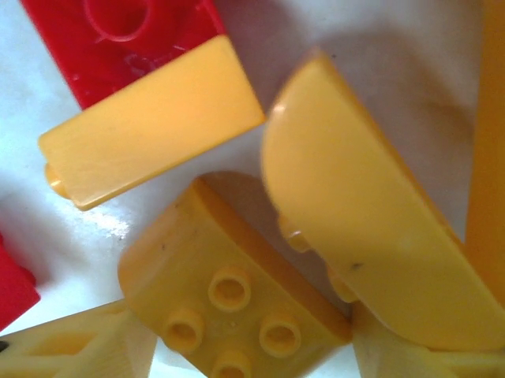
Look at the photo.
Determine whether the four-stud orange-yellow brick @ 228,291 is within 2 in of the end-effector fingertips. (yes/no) Yes
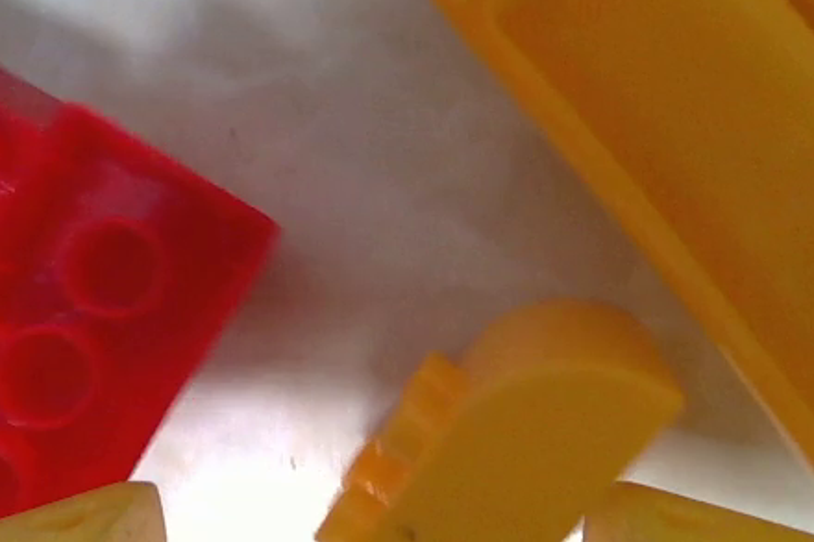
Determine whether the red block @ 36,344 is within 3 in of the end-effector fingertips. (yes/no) Yes
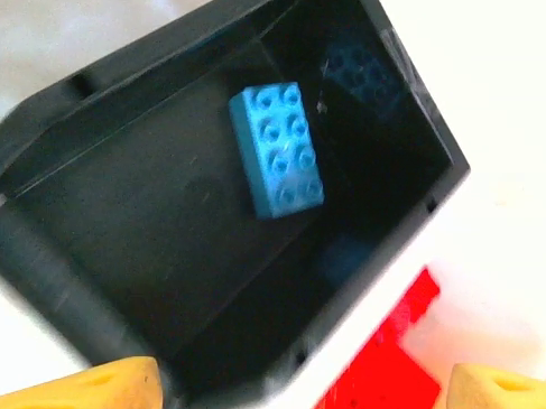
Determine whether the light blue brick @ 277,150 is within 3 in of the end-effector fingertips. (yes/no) No
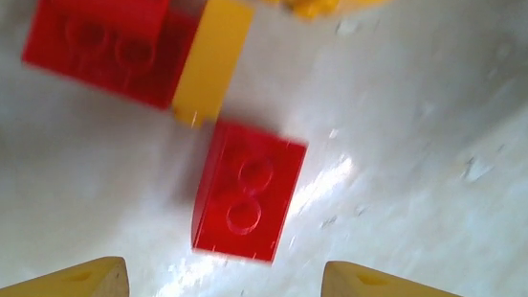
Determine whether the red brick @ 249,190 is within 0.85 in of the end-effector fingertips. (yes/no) No
